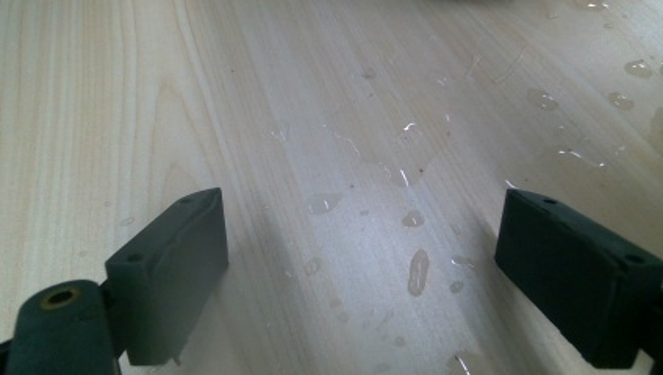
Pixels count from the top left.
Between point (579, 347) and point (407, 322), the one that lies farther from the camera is point (407, 322).
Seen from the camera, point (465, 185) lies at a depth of 11cm.
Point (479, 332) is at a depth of 9cm.
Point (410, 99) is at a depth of 13cm.
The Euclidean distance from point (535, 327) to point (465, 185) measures 5cm.
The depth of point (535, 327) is 9cm.
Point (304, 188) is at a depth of 11cm.
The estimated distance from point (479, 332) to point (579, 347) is 3cm.
